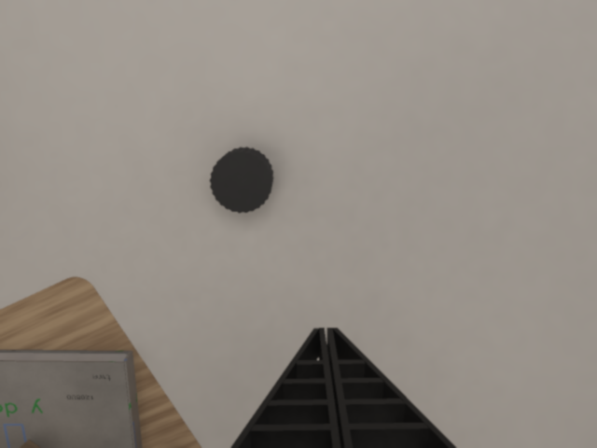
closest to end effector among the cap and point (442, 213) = The cap
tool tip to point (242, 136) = 6in
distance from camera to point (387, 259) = 11in
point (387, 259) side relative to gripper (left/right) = Right
